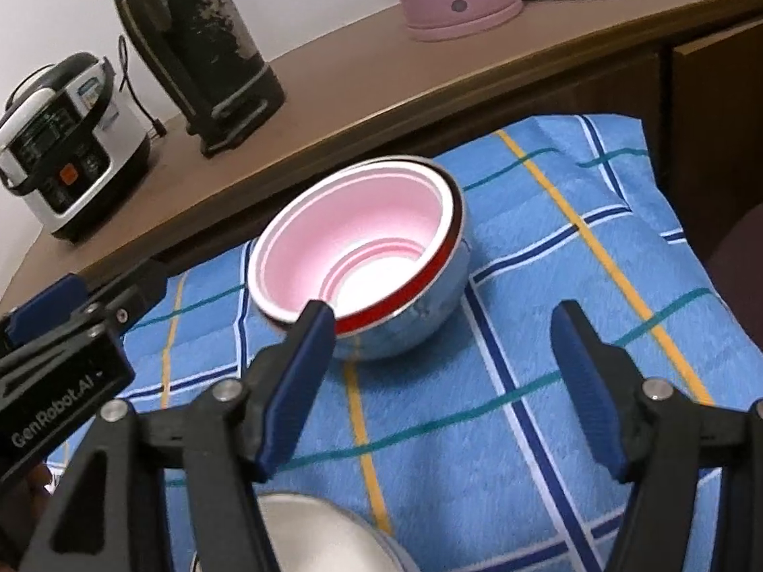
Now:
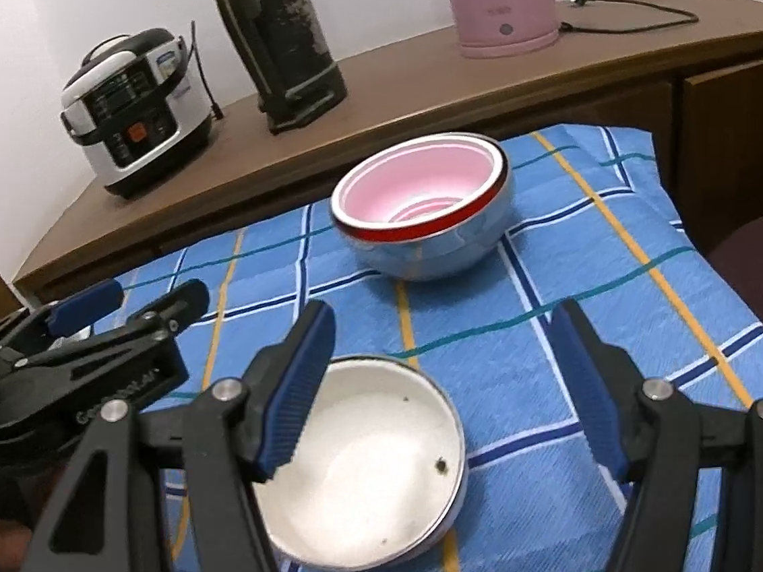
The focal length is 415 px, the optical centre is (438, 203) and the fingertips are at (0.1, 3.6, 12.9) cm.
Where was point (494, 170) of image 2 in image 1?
[444, 213]
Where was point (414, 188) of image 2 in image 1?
[350, 234]
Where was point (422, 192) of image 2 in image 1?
[361, 236]
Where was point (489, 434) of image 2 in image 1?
[458, 558]
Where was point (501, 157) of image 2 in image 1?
[452, 194]
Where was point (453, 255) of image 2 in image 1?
[405, 330]
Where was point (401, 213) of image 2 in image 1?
[337, 265]
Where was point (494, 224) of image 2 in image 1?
[451, 286]
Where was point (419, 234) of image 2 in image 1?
[357, 325]
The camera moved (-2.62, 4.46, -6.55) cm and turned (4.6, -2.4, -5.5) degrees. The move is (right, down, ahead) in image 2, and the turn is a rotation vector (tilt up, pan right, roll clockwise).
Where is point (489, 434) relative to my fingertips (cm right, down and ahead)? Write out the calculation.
In image 1: (458, 558)
Lens distortion: too large to triangulate
Depth by eye ≈ 17.9 cm
Right of the camera ≈ 2.5 cm
Down from the camera ≈ 11.3 cm
Offset = (right, down, depth) - fingertips = (2.5, 11.3, 17.9) - (0.1, 3.6, 12.9) = (2.4, 7.7, 5.0) cm
Between the fingers? no
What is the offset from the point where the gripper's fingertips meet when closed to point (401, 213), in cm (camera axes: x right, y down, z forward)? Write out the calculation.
In image 1: (337, 265)
Lens distortion: small
Corrected for the turn = (337, 265) rotated by (-4.6, 2.4, 5.5) degrees = (347, 289)
Shift in y = 289 - 213 = 76 px
Pixels from centre = 289 - 203 = 86 px
Depth = (focal length × move down - pixels from centre × move ahead) / shift = (415 × 4.46 - 86 × (-6.55)) / 76 = (1850.9 - (-563.3)) / 76 = 2414.2 / 76 = 31.8 cm
Right of the camera = (x - centre x) × depth / focal length = (401 - 438) × 31.8 / 415 = -2.8 cm
Down from the camera = (y - centre y) × depth / focal length = (213 - 203) × 31.8 / 415 = 0.8 cm
Offset = (right, down, depth) - fingertips = (-2.8, 0.8, 31.8) - (0.1, 3.6, 12.9) = (-2.9, -2.8, 18.9) cm
Between the fingers? no
